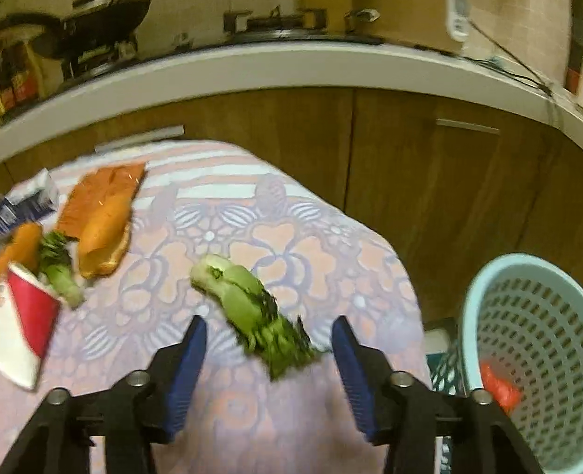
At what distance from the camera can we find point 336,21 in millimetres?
508

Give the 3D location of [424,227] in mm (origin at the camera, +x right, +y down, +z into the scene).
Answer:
(264, -21, 530)

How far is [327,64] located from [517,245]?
1.865 feet

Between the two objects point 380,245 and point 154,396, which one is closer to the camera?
point 154,396

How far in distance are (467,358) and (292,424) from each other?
6.17 inches

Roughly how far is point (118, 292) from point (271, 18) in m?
0.572

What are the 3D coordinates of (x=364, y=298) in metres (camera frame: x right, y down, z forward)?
(0.048, 0.039, 0.178)

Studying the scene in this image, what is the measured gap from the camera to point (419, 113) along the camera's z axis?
0.364 m

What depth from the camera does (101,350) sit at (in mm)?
143

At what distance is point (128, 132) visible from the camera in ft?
1.097

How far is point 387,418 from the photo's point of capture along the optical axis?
2.56 inches

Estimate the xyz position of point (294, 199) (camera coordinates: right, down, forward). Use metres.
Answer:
(0.002, -0.032, 0.246)

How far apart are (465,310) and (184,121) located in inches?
15.33

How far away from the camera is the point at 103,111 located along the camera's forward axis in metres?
0.293

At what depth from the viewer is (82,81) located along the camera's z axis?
1.120 ft

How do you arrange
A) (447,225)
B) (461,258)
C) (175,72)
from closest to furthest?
(175,72) → (447,225) → (461,258)

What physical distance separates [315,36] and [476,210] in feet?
1.475

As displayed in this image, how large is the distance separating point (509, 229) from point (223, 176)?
0.633m

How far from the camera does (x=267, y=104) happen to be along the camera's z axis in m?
0.344

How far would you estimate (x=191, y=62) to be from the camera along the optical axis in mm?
280

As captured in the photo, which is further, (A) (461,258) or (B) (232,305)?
(A) (461,258)

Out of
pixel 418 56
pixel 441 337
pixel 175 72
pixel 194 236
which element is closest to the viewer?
pixel 194 236
